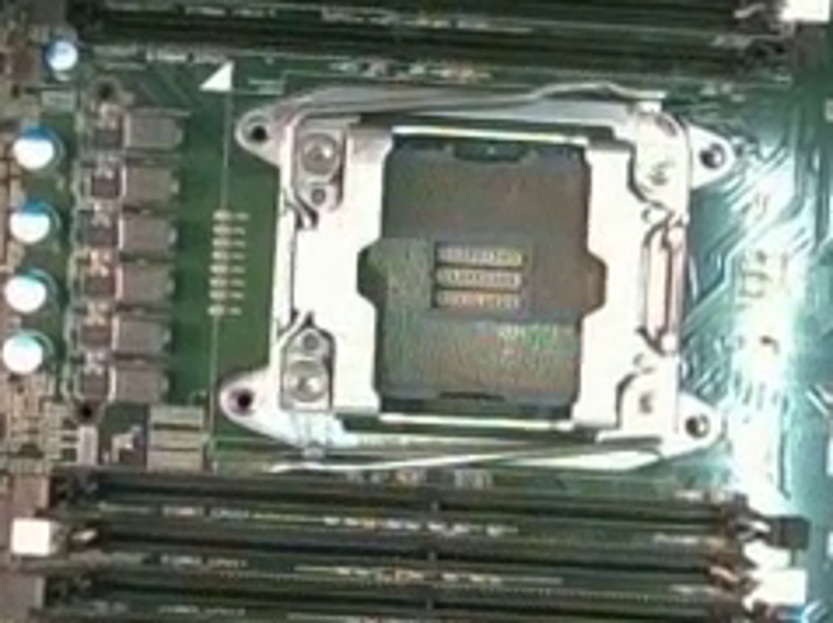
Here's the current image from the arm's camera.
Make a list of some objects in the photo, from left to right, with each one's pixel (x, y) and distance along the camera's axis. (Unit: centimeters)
- black memory slot: [85, 491], 28.4 cm
- black memory slot: [117, 533], 28.5 cm
- silver CPU socket: [449, 267], 28.5 cm
- black memory slot: [502, 47], 28.4 cm

